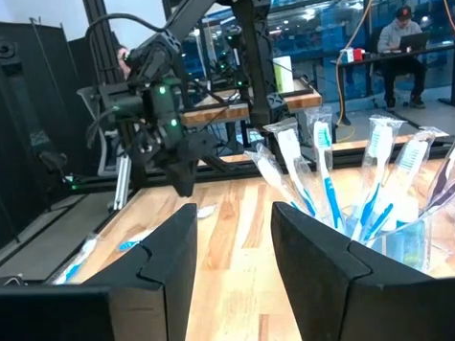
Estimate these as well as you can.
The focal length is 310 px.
**Question:** Checking alignment with the toothbrush seen at (321, 125): does the arm go left or right?
**Answer:** right

**Question:** If we only count the gripper's forward direction, how far is the toothbrush seen at (321, 125) from the fingertips? [m] Number only.
**Answer:** 0.244

